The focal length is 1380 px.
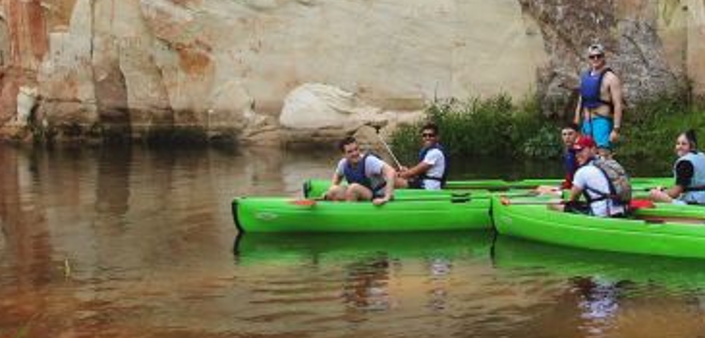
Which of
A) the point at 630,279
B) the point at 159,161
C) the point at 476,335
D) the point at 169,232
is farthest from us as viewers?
the point at 159,161

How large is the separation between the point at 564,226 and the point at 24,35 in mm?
16718

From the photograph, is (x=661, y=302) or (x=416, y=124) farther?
(x=416, y=124)

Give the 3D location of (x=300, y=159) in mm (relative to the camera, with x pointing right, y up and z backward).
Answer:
(-839, 160, -22629)

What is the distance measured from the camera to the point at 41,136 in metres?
26.6

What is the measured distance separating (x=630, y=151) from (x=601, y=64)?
579 cm

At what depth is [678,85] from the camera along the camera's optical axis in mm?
21554

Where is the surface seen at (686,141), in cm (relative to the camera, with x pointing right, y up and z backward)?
(327, 26, -1331)

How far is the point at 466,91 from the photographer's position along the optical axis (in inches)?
931

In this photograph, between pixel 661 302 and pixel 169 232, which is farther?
pixel 169 232

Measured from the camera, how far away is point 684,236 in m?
11.5

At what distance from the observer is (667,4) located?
22.0m

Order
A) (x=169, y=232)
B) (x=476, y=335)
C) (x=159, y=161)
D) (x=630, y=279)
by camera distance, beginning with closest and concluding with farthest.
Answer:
(x=476, y=335) < (x=630, y=279) < (x=169, y=232) < (x=159, y=161)

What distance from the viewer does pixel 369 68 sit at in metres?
24.4

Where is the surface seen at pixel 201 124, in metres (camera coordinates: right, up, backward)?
(-2.76, 0.82, -25.73)

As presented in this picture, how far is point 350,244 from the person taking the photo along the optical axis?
13.4 metres

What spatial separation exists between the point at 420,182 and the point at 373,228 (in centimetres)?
140

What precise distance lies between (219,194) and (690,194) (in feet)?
22.4

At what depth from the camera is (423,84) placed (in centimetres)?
2399

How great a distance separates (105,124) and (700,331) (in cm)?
1872

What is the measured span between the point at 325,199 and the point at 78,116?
13307mm

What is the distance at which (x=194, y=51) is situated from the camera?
25618mm

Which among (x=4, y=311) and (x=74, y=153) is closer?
(x=4, y=311)
